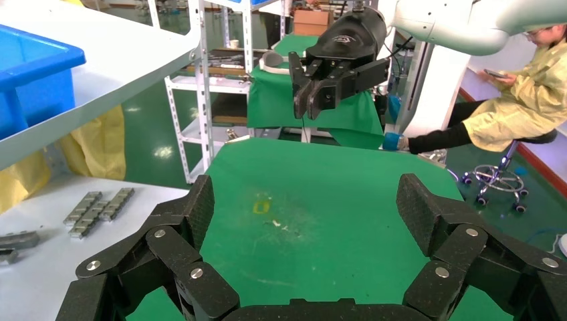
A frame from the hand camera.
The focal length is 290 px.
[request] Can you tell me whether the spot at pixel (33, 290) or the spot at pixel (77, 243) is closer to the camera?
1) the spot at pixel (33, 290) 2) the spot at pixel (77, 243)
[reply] 1
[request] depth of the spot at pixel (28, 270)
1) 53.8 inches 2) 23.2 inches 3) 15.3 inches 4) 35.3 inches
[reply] 2
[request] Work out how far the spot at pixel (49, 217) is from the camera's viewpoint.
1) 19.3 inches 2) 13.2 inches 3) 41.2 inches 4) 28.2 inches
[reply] 4
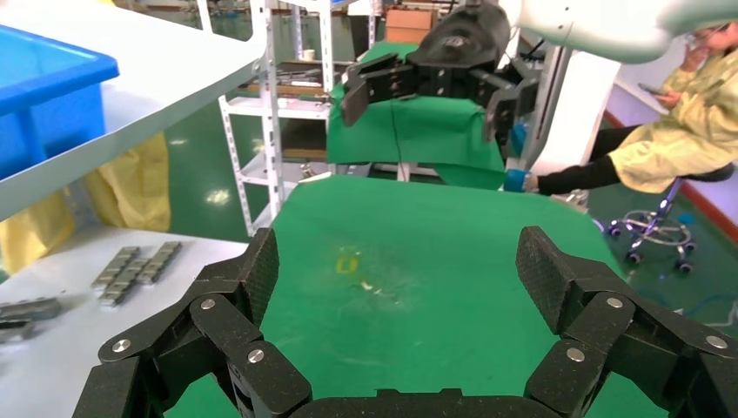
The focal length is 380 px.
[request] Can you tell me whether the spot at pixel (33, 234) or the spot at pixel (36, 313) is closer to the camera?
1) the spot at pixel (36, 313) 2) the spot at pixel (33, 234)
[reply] 1
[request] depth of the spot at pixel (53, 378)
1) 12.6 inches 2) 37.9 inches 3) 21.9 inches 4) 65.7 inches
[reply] 3
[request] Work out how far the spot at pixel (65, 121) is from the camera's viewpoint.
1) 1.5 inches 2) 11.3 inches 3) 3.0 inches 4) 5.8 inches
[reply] 2
